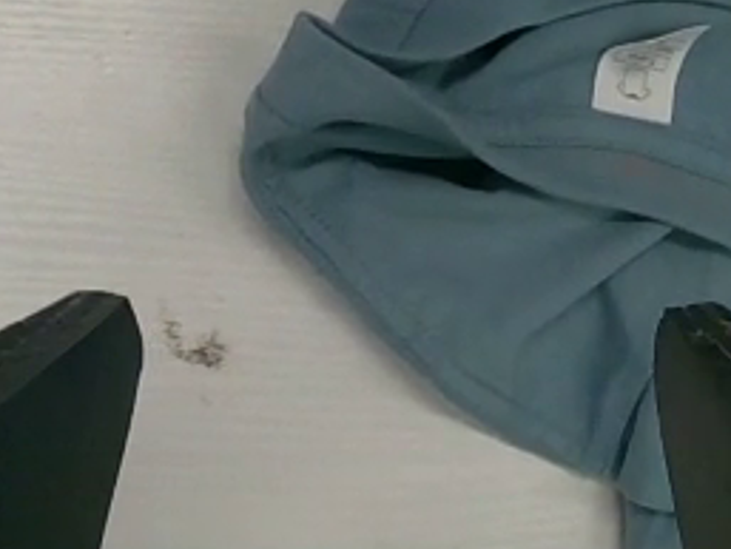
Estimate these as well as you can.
From the camera, how far is point column 385, row 72 in millimeters? Roughly is fine. Use a full sentence.
The distance from the camera to point column 385, row 72 is 273 mm.
depth from camera for point column 689, row 533
Answer in millimeters. Roughly is fine. Tell me briefly.
Point column 689, row 533 sits 133 mm from the camera.
Depth estimate for point column 98, row 228, please. Answer in millimeters. Roughly is fine. Use a full sentence.
The estimated depth of point column 98, row 228 from the camera is 290 mm.
